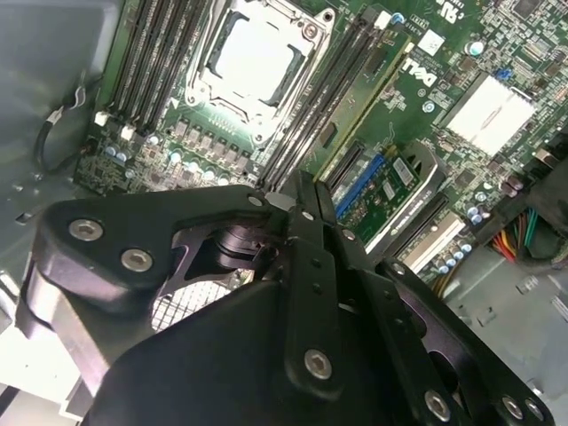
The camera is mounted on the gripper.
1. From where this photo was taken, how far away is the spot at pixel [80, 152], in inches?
10.8
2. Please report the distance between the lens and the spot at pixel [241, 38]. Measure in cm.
22.8
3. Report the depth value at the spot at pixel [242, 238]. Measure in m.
0.114
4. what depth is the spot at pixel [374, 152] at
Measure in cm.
26.8
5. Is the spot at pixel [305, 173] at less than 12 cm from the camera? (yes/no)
No.
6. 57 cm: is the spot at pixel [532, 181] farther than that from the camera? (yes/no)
No.
